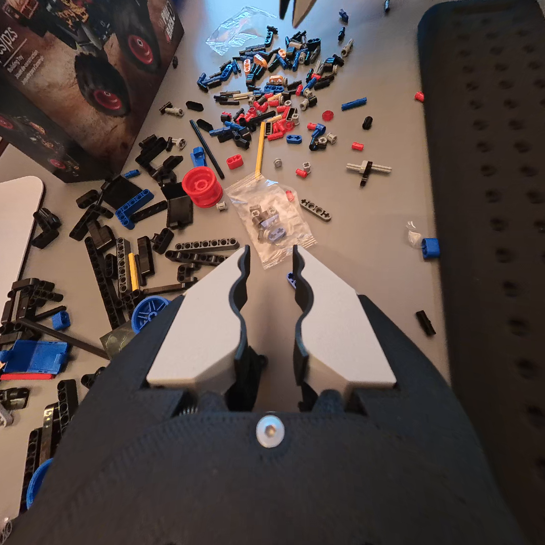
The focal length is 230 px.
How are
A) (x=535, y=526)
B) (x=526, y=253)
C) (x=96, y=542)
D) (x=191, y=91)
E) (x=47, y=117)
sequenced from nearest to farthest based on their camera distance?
(x=96, y=542), (x=535, y=526), (x=526, y=253), (x=47, y=117), (x=191, y=91)

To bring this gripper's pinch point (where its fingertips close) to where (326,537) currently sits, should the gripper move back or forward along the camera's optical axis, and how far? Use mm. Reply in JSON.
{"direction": "back", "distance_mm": 115}

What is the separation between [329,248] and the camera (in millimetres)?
181

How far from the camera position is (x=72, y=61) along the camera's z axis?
0.639 feet

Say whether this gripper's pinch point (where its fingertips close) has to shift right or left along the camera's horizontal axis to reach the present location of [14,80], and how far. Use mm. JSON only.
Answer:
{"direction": "left", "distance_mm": 183}

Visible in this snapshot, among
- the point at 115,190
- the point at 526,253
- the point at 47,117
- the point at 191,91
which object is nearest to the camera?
the point at 526,253

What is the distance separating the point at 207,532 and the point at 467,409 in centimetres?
15.1

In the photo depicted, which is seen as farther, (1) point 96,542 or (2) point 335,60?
(2) point 335,60

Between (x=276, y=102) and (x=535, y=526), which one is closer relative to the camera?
(x=535, y=526)

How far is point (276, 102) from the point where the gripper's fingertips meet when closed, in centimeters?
18.7

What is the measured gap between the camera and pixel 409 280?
0.535 feet

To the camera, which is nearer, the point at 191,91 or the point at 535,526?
the point at 535,526

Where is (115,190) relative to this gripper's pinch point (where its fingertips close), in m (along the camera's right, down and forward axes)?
(-0.163, -0.069, 0.086)

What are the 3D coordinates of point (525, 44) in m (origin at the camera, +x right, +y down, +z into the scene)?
(0.214, -0.193, 0.193)

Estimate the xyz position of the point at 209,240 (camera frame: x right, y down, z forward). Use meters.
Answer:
(-0.053, -0.027, 0.193)

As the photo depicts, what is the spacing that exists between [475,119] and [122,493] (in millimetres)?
277

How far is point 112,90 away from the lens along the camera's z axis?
231 mm

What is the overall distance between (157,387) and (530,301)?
0.624 ft

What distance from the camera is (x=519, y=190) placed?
0.152 metres

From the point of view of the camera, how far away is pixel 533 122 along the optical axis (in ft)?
0.548

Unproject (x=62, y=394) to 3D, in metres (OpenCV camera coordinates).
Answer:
(-0.155, 0.090, 0.169)

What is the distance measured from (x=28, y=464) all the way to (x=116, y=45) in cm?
36.6

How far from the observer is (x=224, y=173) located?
0.742ft

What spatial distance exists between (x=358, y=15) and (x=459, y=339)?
1.238 feet

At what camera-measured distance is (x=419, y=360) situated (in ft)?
0.223

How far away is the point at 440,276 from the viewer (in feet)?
0.527

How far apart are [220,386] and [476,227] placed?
0.593ft
